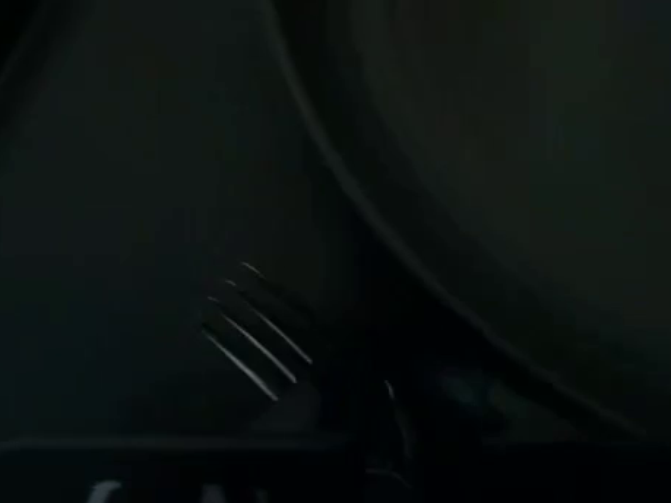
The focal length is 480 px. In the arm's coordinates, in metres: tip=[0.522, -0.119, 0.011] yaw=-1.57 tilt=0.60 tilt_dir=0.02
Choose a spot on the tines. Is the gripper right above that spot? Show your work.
Tines: pixel (258, 337)
Going straight down, the gripper lands at: (386, 350)
Offset right in the image ≈ -0.032 m
Offset up in the image ≈ 0.003 m
Image right, in the arm's axes = (cos(yaw), sin(yaw)) = (cos(-1.57), sin(-1.57)) = (0.001, -1.000)
Image up, in the arm's axes = (-sin(yaw), cos(yaw)) = (1.000, 0.001)
Move = offset right × image right + offset up × image up = -0.032 × (0.001, -1.000) + 0.003 × (1.000, 0.001) = (0.003, 0.032) m
Goal = tip + move = (0.522, -0.119) + (0.003, 0.032) = (0.525, -0.087) m
Distance to move = √(0.003² + 0.032²) = 0.032 m
Lined up (within 0.02 m)? 0.032 ≥ 0.02, so no
